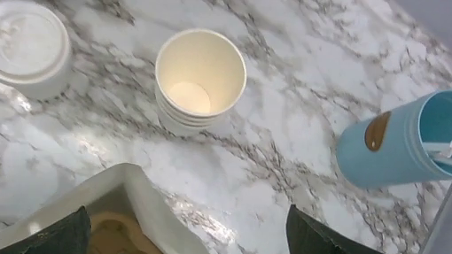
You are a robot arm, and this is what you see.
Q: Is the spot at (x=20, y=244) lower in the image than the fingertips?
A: yes
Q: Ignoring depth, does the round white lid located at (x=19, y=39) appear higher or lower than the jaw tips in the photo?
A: higher
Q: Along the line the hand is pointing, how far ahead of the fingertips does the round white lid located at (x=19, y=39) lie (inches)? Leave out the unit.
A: 9.5
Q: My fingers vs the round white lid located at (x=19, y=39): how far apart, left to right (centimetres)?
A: left 17.2
